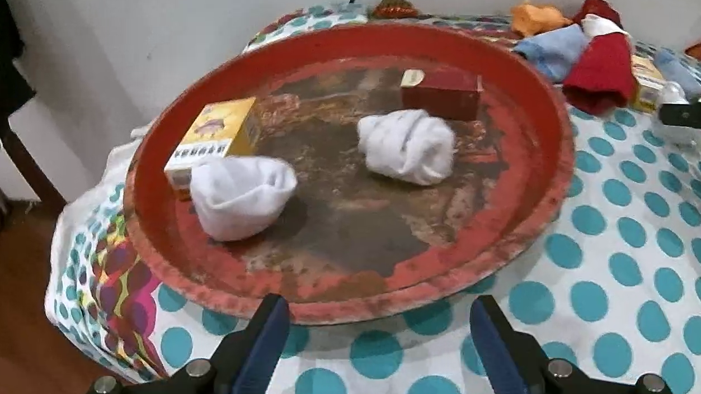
width of the pale cloth seen at <404, 145>?
1: 3.2 cm 2: 5.9 cm

2

Which lies at a shorter distance from the camera: the yellow box seen at <227, 127> or the red-rimmed tray seen at <361, 245>?
1: the yellow box 2: the red-rimmed tray

2

